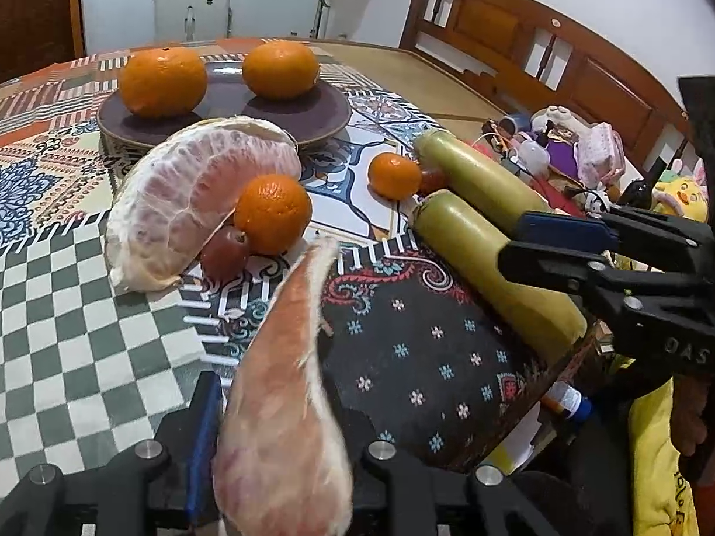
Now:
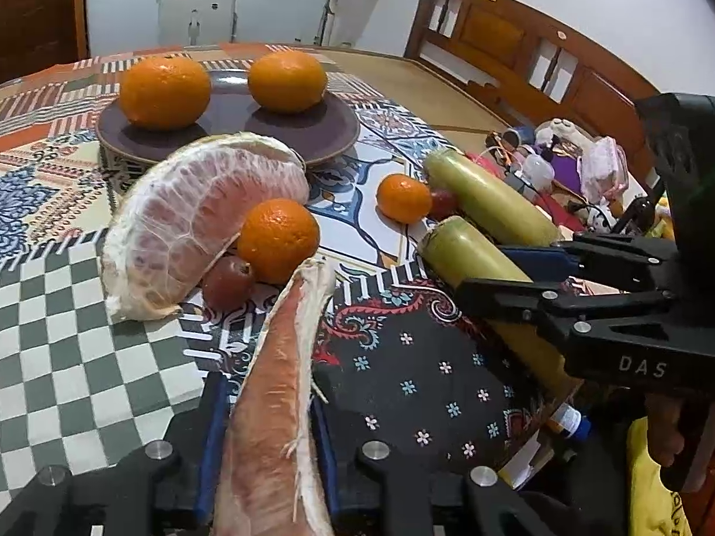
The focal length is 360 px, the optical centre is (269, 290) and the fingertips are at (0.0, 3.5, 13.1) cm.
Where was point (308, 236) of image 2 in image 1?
[300, 206]
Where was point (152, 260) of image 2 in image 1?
[152, 233]
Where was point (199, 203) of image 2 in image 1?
[197, 180]
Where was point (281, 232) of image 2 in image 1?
[275, 204]
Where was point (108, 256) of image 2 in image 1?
[111, 231]
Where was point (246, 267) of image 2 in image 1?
[242, 235]
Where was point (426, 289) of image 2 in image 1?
[417, 260]
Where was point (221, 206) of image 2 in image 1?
[217, 182]
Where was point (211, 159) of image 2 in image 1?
[208, 140]
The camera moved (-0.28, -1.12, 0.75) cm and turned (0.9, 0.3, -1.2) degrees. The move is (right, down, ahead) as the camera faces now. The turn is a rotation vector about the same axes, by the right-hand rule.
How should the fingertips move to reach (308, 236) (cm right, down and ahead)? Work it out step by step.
In image 1: (300, 206)
Lens distortion: small
With the camera's turn undone = (300, 206) rotated by (-0.9, -0.3, 1.2) degrees = (300, 213)
Disparity in y = 213 - 236 = -23 px
Pixels from centre = 213 - 290 = -77 px
Depth = (focal length * move down - pixels from centre * move ahead) / disparity = (360 * (-1.12) - (-77) * 0.75) / (-23) = (-403.2 - (-57.75)) / (-23) = -345.45 / (-23) = 15.0 cm
Right of the camera = (x - centre x) * depth / focal length = (308 - 269) * 15.0 / 360 = 1.6 cm
Down from the camera = (y - centre y) * depth / focal length = (236 - 290) * 15.0 / 360 = -2.2 cm
From the fingertips = (right, down, depth) - fingertips = (1.6, -2.2, 15.0) - (0.0, 3.5, 13.1) = (1.6, -5.7, 1.9) cm
Would closing now pinch that exact spot? no
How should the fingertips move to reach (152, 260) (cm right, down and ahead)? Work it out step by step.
In image 1: (152, 233)
Lens distortion: small
With the camera's turn undone = (152, 233) rotated by (-0.9, -0.3, 1.2) degrees = (151, 236)
Disparity in y = 236 - 260 = -24 px
Pixels from centre = 236 - 290 = -54 px
Depth = (focal length * move down - pixels from centre * move ahead) / disparity = (360 * (-1.12) - (-54) * 0.75) / (-24) = (-403.2 - (-40.5)) / (-24) = -362.7 / (-24) = 15.1 cm
Right of the camera: about -5.1 cm
Down from the camera: about -1.3 cm
From the fingertips = (right, down, depth) - fingertips = (-5.1, -1.3, 15.1) - (0.0, 3.5, 13.1) = (-5.1, -4.8, 2.0) cm
Would closing now pinch that exact spot? no
